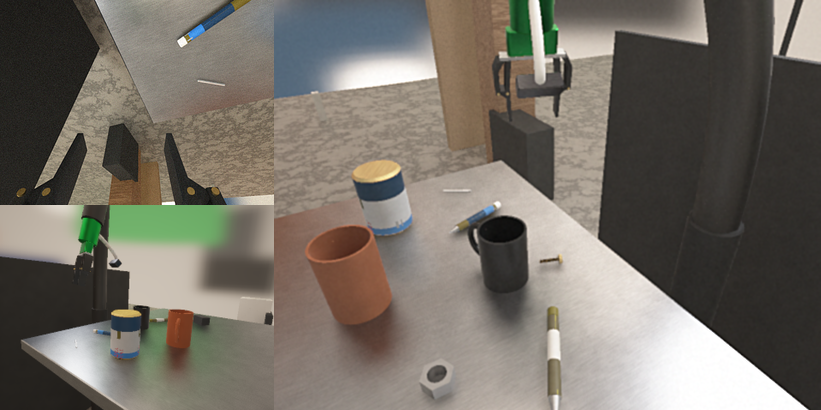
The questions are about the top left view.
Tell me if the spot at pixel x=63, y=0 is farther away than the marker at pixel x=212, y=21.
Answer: Yes.
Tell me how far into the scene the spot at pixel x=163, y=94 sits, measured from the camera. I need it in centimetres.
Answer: 31.1
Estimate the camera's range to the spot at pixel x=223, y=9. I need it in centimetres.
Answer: 19.6
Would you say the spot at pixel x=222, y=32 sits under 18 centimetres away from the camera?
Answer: No.
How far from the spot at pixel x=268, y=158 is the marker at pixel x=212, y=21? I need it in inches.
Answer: 107.0
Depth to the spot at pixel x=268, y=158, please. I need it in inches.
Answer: 81.7
